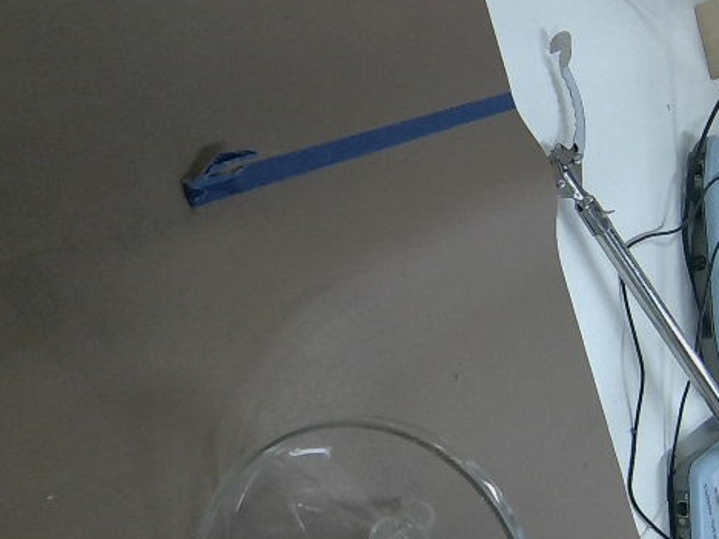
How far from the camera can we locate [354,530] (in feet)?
0.945

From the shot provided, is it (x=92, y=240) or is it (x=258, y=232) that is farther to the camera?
(x=258, y=232)

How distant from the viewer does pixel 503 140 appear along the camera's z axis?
0.393 m

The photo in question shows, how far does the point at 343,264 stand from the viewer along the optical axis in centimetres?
30.7

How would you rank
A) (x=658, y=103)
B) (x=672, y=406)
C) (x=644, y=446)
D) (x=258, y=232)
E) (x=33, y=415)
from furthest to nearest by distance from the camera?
(x=658, y=103)
(x=672, y=406)
(x=644, y=446)
(x=258, y=232)
(x=33, y=415)

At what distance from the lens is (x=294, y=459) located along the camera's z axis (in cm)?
27.5

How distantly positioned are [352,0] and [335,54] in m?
0.031

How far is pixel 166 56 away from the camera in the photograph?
0.265m

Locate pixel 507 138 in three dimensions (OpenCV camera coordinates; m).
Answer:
(0.082, -0.072, 0.396)

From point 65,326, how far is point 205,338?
5.0 centimetres

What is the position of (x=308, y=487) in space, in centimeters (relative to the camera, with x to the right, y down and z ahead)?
(-2.0, 8.6, 27.7)

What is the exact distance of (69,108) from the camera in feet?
0.783

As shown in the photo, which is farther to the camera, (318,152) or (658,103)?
(658,103)

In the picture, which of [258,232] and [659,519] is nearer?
[258,232]

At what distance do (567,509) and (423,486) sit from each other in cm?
12.0

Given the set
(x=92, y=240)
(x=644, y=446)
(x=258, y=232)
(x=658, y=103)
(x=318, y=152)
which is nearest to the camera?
(x=92, y=240)

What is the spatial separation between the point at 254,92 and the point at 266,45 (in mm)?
23

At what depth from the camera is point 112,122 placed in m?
0.248

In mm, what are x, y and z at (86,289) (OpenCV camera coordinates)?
(-89, 7, 234)

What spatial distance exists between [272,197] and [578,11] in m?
0.502

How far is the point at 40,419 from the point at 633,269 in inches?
20.75

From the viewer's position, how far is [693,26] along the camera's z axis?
85.6cm

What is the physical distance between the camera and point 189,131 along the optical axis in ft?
0.876
